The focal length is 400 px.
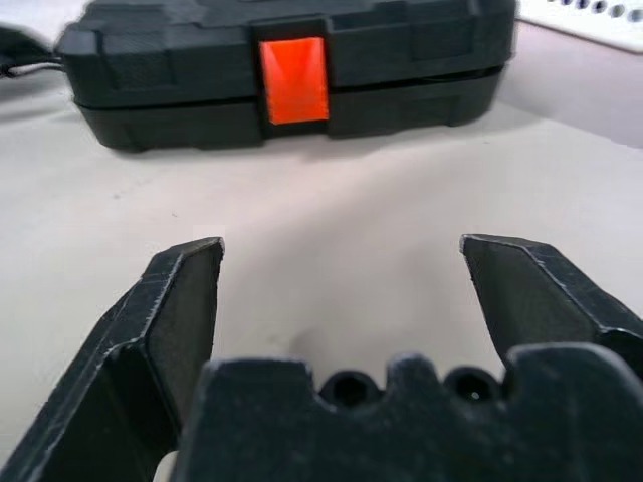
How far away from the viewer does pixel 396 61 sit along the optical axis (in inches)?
7.19

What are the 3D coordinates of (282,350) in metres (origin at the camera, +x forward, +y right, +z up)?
(0.127, -0.012, -0.036)

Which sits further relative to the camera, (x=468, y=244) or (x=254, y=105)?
(x=254, y=105)

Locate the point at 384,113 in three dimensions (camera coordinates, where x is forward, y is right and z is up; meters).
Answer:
(0.200, 0.033, 0.064)

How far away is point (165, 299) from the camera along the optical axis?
2.56 inches

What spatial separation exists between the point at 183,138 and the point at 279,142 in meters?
0.051

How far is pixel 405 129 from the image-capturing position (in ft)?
0.729

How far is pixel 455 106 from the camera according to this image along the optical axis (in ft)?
0.671

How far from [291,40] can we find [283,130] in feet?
0.158

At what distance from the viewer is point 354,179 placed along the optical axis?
0.637 feet

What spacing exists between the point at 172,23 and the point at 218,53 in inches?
1.20

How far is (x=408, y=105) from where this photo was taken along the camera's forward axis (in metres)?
0.199

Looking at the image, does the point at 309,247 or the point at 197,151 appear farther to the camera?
the point at 197,151

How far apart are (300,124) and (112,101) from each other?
0.311ft

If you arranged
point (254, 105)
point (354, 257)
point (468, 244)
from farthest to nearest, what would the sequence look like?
1. point (254, 105)
2. point (354, 257)
3. point (468, 244)

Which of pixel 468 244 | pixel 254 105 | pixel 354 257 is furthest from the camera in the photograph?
pixel 254 105

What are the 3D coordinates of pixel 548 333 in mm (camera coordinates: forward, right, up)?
(68, 40, -16)

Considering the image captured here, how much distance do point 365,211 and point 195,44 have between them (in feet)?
0.355

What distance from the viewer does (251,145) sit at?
0.713 ft

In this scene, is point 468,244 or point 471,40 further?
point 471,40

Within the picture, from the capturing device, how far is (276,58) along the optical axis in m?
0.176

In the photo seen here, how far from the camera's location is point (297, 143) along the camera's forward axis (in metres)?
0.217

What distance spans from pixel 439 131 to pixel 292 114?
0.087 m
